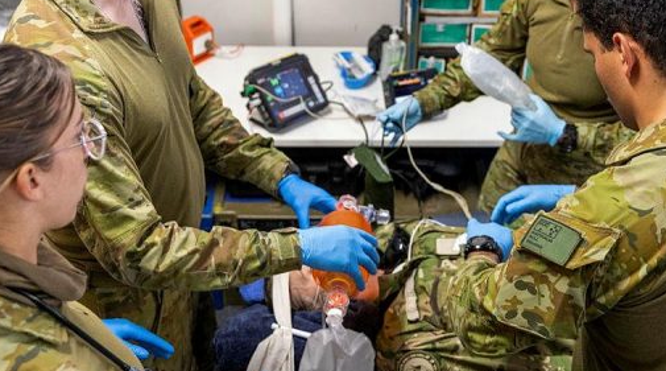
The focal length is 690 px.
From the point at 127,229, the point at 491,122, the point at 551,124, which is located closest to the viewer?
the point at 127,229

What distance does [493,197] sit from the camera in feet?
7.80

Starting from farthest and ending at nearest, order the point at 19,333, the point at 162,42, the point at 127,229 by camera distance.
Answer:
the point at 162,42
the point at 127,229
the point at 19,333

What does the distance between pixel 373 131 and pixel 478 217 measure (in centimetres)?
51

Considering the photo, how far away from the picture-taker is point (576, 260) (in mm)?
1076

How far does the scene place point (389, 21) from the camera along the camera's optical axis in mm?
3342

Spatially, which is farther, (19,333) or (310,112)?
(310,112)

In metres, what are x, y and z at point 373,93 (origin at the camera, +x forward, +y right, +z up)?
(2.91, 0.17, 0.39)

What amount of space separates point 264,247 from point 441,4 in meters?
1.66

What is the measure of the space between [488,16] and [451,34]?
0.17 m

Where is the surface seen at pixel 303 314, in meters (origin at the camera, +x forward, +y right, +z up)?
(1.81, -0.08, -0.34)

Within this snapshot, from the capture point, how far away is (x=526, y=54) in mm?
2120

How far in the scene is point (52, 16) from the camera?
1.32 metres

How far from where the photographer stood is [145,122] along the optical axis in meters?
1.41

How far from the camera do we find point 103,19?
1.36 metres

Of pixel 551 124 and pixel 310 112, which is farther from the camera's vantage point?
pixel 310 112

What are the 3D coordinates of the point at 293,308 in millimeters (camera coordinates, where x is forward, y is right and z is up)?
(1877, -107, -333)

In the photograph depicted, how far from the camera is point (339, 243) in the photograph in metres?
1.49

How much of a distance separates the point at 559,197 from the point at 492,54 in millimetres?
571

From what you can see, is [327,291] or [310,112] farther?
[310,112]

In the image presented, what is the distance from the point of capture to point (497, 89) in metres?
2.03

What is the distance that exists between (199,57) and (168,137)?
1715 millimetres

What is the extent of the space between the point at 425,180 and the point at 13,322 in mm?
1869
